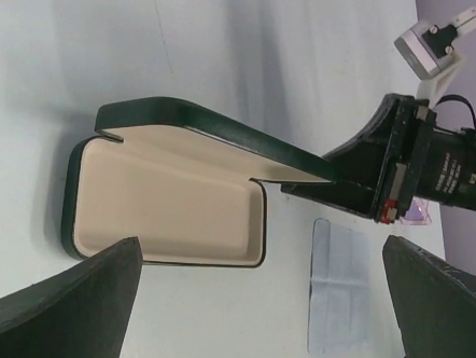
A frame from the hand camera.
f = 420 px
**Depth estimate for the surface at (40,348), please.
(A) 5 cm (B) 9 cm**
B

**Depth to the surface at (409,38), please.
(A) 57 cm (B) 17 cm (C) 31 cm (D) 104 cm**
C

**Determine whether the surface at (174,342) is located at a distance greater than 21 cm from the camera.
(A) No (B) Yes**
B

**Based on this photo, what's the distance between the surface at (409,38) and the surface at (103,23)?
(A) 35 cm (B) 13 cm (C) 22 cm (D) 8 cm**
C

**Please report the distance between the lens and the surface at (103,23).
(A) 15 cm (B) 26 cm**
B

